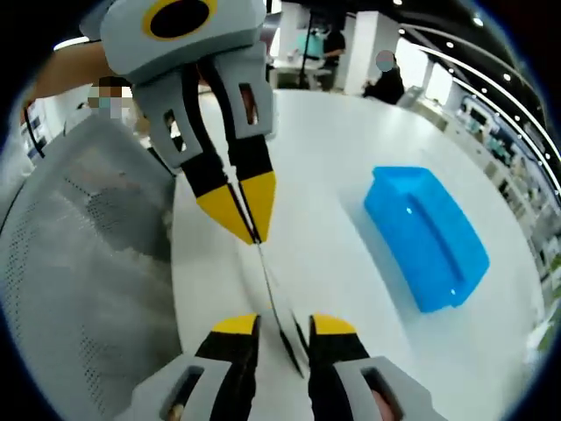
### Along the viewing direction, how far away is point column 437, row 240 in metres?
~0.19 m

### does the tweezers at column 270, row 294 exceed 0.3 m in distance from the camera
Nope

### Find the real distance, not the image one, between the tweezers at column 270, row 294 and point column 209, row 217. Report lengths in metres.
~0.10 m

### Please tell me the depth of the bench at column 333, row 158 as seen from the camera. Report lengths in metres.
~0.28 m

